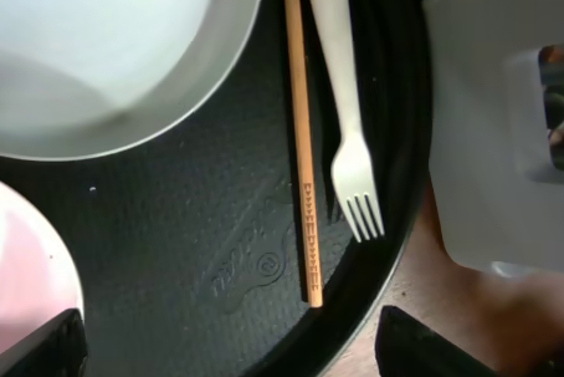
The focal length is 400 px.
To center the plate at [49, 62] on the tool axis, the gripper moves 8.4 centimetres left and 4.2 centimetres up.
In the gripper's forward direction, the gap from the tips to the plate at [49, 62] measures 11.8 centimetres.
